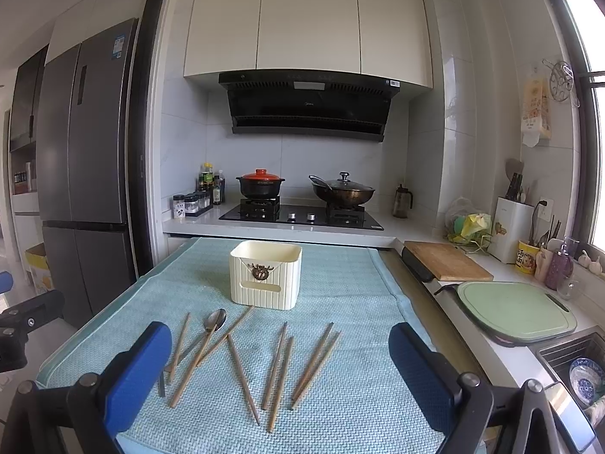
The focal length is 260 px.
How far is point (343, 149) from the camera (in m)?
1.48
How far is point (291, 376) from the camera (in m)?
0.41
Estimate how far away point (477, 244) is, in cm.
82.1
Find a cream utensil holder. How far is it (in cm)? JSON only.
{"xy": [265, 270], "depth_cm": 58.7}
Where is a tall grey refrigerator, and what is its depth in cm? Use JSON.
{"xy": [81, 113], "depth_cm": 93.7}
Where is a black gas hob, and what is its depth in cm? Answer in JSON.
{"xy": [251, 210], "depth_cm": 129.4}
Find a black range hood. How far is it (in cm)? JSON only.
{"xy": [267, 101], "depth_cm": 127.2}
